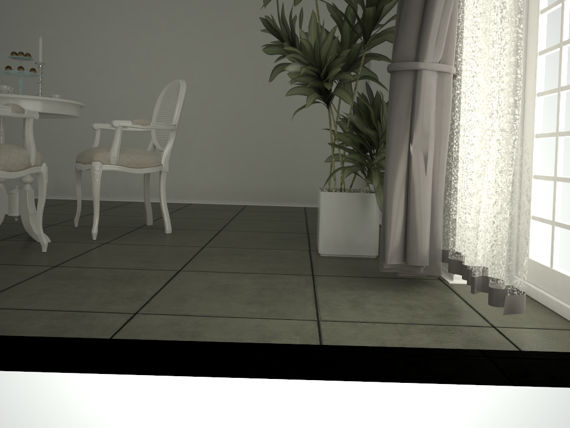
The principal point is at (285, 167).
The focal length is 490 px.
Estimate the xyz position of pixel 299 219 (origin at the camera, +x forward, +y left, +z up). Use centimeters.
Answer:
(420, -12, -44)

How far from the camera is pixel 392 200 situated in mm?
2012

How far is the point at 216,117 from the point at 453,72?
11.4 ft

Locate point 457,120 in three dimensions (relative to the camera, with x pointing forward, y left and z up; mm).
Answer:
(1939, -682, 185)

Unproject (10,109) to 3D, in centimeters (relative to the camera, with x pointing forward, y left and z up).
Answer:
(224, 125, 26)

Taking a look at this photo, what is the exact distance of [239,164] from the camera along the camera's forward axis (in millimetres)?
5235

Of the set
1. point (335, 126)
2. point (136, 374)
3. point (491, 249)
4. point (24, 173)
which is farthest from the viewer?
point (335, 126)

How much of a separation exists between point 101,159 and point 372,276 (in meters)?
1.77

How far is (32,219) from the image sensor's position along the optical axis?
2.90 meters

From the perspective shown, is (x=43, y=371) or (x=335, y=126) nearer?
(x=43, y=371)

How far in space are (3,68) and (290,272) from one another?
453 centimetres

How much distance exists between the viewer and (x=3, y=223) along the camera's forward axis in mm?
3536

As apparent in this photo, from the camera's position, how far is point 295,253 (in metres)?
2.75

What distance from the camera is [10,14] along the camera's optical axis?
17.3ft

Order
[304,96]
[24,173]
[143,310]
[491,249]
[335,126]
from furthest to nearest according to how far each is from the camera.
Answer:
[304,96] > [335,126] > [24,173] > [143,310] > [491,249]

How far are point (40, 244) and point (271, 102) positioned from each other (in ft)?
10.0

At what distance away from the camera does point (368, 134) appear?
2.60 meters

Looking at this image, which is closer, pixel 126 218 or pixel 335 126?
pixel 335 126

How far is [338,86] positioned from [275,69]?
46 cm

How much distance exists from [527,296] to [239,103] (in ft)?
12.2

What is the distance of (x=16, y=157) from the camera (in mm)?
2351

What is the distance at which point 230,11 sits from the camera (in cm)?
519

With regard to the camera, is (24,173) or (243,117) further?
(243,117)
